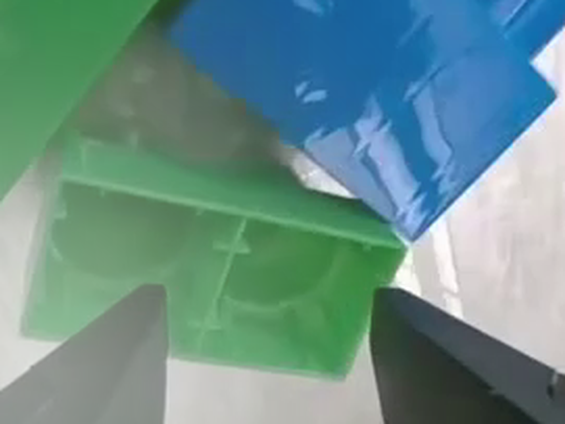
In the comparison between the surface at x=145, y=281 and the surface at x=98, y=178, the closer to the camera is the surface at x=98, y=178.
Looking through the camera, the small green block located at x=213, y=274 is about 12.0 cm away.
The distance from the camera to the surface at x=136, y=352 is 7.7 cm.
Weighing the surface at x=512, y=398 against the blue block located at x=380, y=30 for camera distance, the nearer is the surface at x=512, y=398.
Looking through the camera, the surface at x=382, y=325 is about 10.8 cm away.
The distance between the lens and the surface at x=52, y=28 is 9.6 cm.
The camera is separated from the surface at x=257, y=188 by 12.7 cm.
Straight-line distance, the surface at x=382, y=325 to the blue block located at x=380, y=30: 4.7 cm.
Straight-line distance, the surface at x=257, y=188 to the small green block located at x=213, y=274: 1.9 cm.
